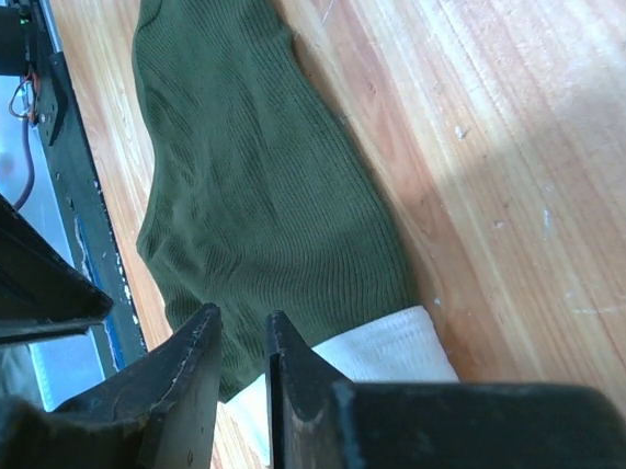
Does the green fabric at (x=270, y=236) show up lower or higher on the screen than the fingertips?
In the picture, the green fabric at (x=270, y=236) appears higher than the fingertips.
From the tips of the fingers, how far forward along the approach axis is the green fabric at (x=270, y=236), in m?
About 0.051 metres along the axis.
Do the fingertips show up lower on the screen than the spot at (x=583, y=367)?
No.
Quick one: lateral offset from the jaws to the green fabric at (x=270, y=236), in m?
Something like 0.010 metres right.
